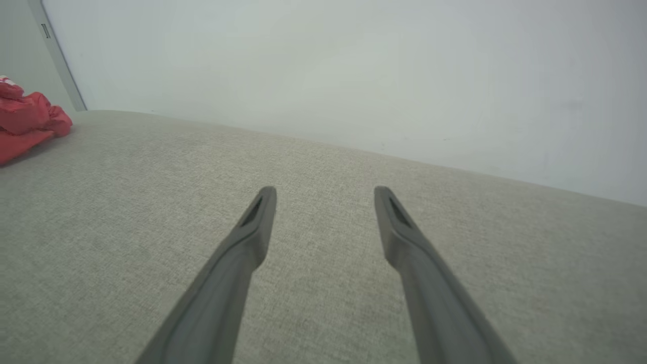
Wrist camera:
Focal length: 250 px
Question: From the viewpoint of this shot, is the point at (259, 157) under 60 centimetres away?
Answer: Yep

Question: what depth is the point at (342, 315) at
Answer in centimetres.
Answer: 13.6

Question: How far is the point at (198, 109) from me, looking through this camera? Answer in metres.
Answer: 0.623

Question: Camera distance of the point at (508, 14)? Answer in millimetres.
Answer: 335

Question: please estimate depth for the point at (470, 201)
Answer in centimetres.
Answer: 23.5

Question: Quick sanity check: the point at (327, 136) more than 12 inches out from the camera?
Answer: Yep

